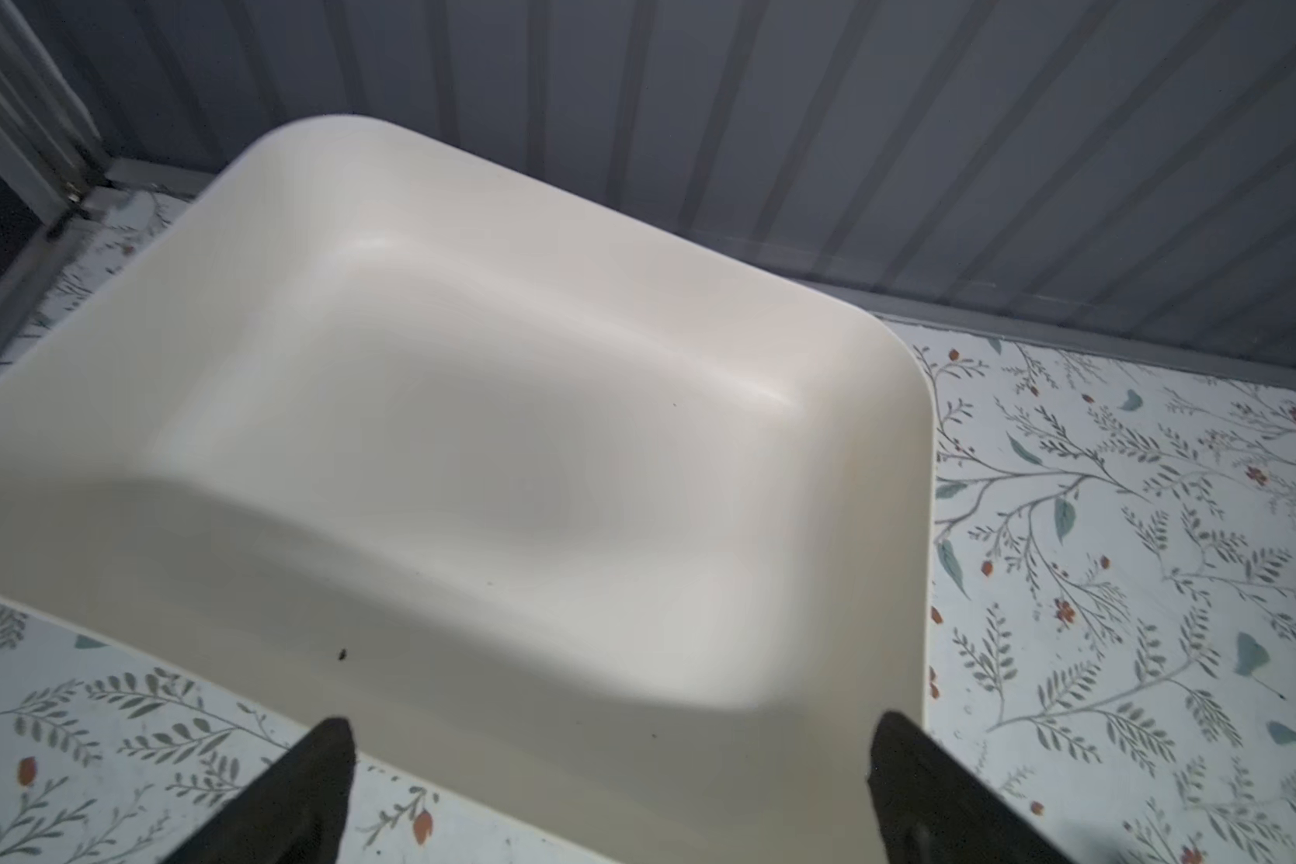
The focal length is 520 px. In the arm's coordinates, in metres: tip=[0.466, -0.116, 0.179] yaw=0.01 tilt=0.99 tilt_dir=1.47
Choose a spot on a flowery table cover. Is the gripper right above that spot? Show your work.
Flowery table cover: at (1139, 612)
Going straight down, the gripper lands at: (550, 754)
Gap right in the picture: about 0.341 m
Gap up in the picture: about 0.065 m
Picture right, in the arm's axes = (cos(yaw), sin(yaw)) = (cos(0.01), sin(0.01)) = (1.000, 0.010)
Picture up, in the arm's axes = (-sin(yaw), cos(yaw)) = (-0.010, 1.000)
Move = gap right * picture right + gap up * picture up = 0.341 * (1.000, 0.010) + 0.065 * (-0.010, 1.000) = (0.340, 0.068) m
Goal = tip + move = (0.466, -0.116) + (0.340, 0.068) = (0.806, -0.048) m
Length of the move = sqrt(0.340^2 + 0.068^2) = 0.347 m
Lined up (within 0.02 m)? 0.347 >= 0.02, so no
